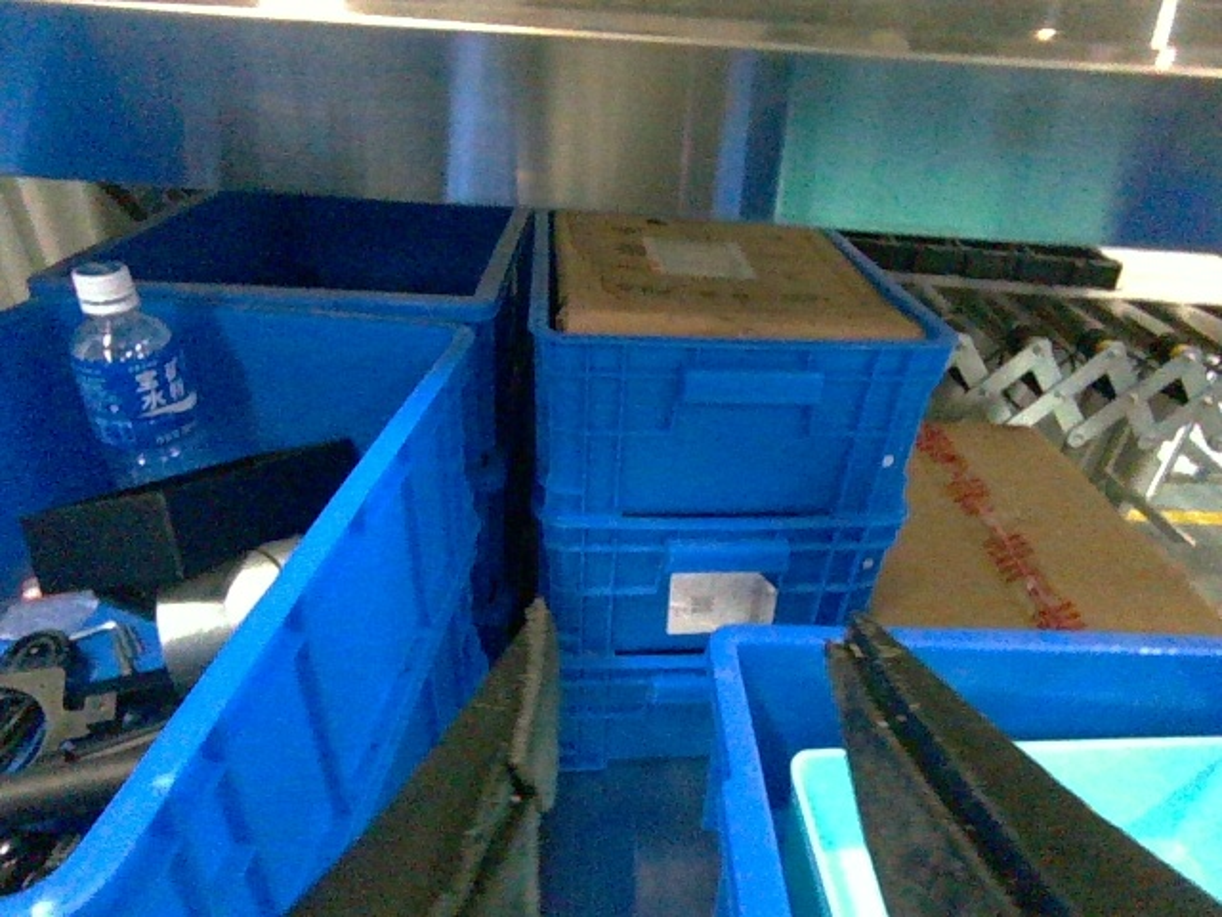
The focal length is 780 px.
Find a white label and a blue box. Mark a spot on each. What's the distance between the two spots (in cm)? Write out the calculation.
White label: at (707, 600), depth ≈ 67.9 cm
Blue box: at (608, 568), depth ≈ 64.3 cm
Offset in the image plane ≈ 9.2 cm
Depth offset = 67.9 − 64.3 = 3.6 cm
Distance = √(offset in the image plane² + depth offset²) = √(9.2² + 3.6²) = 9.9 cm
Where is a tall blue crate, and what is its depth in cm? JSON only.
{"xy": [294, 677], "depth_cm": 31.7}
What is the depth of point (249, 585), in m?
0.424
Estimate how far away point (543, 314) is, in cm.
56.8
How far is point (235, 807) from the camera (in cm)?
27.9
